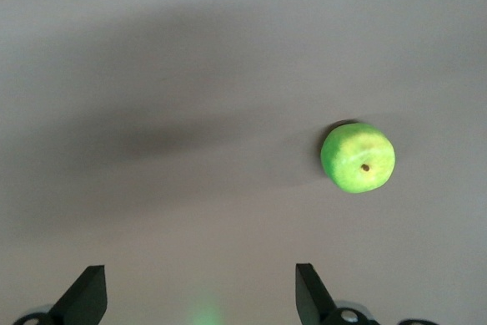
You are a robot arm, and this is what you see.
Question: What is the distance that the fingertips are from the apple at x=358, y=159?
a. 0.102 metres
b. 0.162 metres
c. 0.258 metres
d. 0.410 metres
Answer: c.

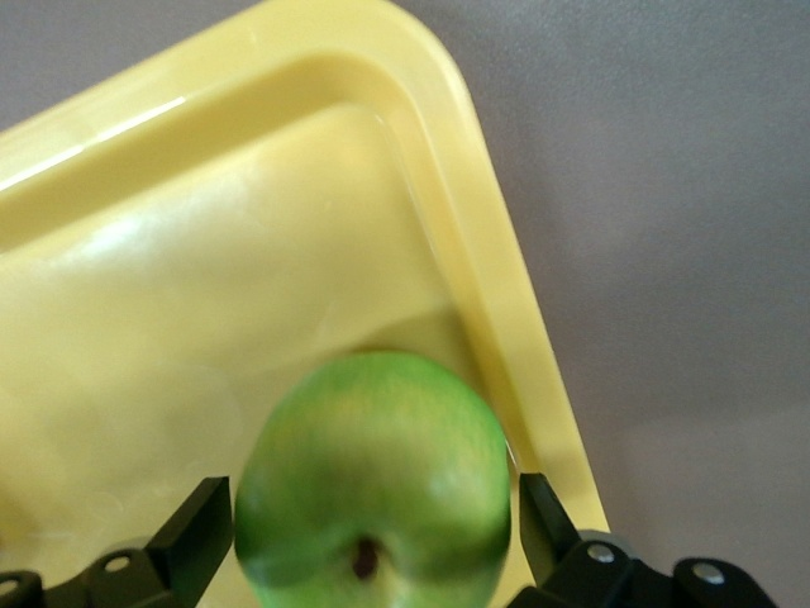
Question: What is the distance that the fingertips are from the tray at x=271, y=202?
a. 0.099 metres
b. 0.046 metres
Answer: a.

